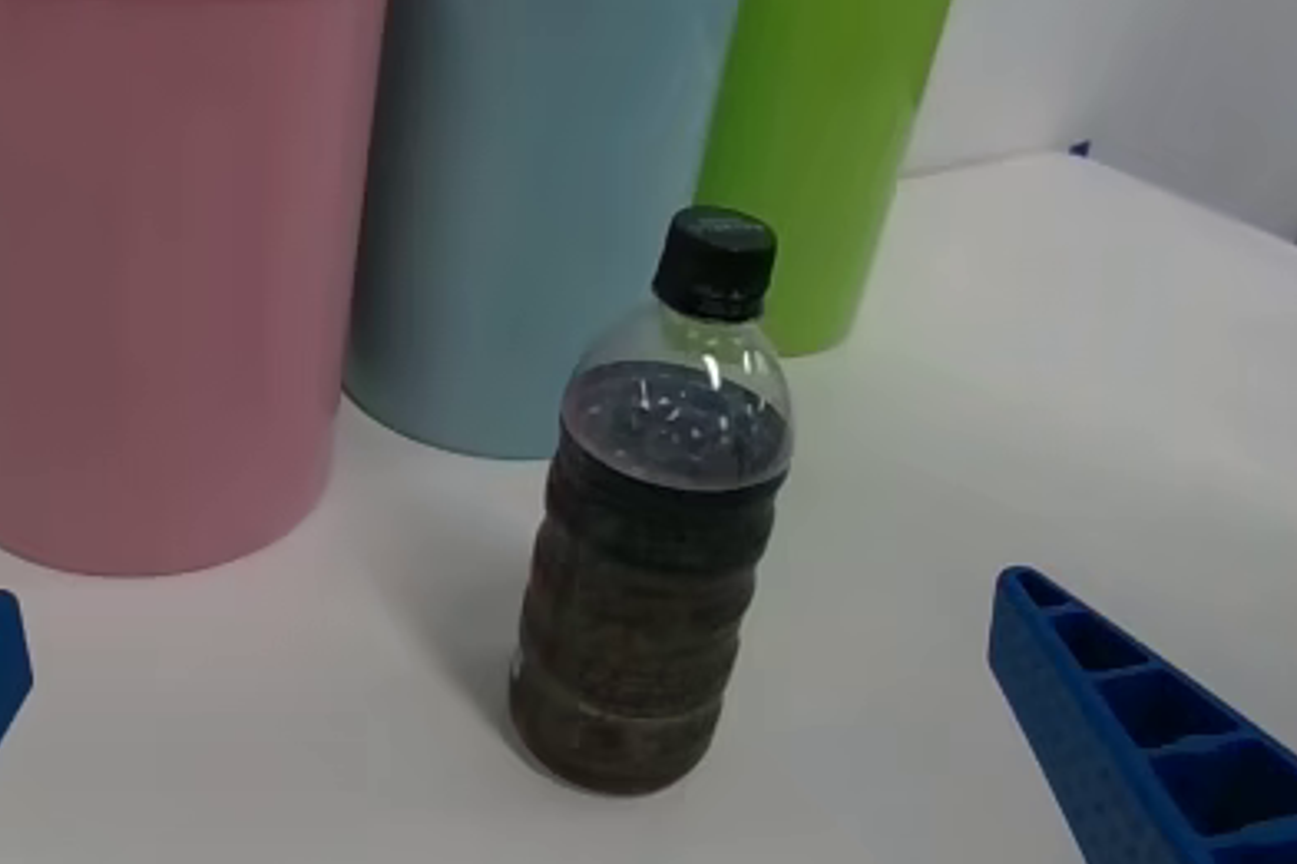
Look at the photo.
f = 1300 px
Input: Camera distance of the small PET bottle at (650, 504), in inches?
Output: It's about 14.0in away.
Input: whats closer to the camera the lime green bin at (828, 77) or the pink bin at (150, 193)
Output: The pink bin, I think.
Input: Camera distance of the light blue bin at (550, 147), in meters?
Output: Roughly 0.492m from the viewpoint.
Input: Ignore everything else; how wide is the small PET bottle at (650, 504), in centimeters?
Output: I'd put it at 6.7cm.
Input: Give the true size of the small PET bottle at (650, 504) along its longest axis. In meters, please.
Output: It comes to about 0.182m.
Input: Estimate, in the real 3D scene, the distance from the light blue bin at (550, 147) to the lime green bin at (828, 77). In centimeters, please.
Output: Around 17.6cm.
